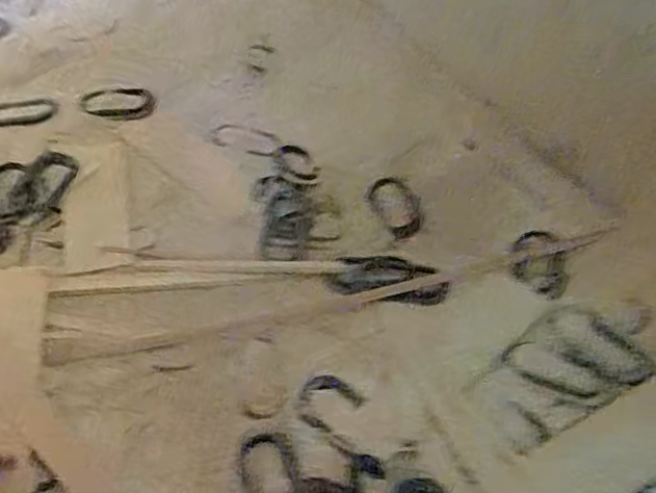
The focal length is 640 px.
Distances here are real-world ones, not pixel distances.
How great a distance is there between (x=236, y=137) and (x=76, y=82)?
0.256 metres

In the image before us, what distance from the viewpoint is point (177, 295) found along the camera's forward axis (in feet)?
2.242

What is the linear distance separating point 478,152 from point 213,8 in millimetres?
465

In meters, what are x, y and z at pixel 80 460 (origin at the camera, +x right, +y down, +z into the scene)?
(-0.211, 0.182, 0.550)

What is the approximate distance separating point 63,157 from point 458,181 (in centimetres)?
50.4

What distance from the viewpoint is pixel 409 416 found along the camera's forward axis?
576 millimetres

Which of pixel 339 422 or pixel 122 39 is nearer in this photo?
pixel 339 422

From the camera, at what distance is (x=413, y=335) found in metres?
0.642

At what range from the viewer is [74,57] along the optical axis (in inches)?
37.14

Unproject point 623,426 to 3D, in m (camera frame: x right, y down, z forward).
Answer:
(0.262, 0.160, 0.560)

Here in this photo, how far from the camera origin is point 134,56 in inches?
36.96

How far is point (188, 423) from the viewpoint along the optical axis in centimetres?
58.2

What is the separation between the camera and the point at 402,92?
0.912 m

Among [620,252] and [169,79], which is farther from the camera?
[169,79]

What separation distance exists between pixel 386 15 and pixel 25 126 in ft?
1.744

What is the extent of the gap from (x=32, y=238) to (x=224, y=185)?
0.228m

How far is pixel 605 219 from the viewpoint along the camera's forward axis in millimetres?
723

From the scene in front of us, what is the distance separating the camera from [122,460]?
553 millimetres

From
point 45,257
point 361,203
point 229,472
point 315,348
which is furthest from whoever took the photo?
point 361,203

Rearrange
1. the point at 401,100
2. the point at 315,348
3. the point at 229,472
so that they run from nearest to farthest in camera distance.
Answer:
the point at 229,472 → the point at 315,348 → the point at 401,100

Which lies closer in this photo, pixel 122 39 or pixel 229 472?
pixel 229 472

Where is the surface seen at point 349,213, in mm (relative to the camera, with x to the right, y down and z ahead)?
(27, -40, 779)

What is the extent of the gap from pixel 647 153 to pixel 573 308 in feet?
0.709
